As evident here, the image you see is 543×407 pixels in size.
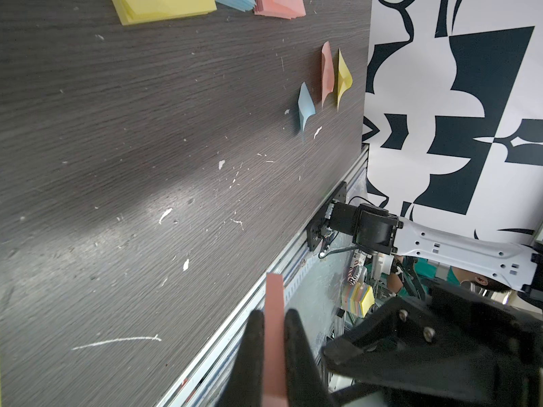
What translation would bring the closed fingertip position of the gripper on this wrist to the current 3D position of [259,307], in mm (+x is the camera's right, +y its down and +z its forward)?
(-19, 111, 280)

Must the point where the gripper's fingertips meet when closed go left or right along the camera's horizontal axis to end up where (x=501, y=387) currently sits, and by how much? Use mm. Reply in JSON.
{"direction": "right", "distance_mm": 109}

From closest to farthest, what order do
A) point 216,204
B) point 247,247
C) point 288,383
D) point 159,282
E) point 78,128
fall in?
point 288,383 < point 78,128 < point 159,282 < point 216,204 < point 247,247

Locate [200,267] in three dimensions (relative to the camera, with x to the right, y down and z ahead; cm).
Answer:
(-7.9, 6.5, 25.2)

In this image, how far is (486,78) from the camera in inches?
20.00

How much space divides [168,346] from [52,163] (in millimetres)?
196

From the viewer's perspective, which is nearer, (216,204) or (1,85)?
(1,85)

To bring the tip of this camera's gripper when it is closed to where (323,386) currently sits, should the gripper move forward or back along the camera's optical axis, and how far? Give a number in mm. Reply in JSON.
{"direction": "back", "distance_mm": 35}

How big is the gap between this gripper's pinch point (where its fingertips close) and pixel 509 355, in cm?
11.9

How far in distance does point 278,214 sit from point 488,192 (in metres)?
0.622

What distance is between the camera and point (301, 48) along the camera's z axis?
314mm

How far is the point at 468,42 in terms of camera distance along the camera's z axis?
1.628 ft

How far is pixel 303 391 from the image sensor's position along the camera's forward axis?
0.060 m

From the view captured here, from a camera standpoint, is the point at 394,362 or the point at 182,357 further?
the point at 182,357

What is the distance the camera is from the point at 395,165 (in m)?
0.716

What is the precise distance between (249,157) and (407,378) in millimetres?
230

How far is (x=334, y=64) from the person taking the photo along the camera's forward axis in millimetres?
407

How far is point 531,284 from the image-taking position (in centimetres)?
35.4

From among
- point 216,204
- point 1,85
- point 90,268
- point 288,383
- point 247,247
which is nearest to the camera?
point 288,383

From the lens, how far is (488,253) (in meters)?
0.376

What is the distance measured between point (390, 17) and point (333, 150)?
36.0cm

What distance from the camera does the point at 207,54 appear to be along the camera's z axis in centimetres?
20.0

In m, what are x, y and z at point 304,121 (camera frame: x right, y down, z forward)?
(0.052, -0.122, 0.355)

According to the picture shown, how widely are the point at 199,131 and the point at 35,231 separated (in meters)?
0.132

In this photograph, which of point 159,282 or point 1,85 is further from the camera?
point 159,282

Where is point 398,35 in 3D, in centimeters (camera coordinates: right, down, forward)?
(31.6, -39.2, 55.6)

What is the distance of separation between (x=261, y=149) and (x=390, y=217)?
29.9 cm
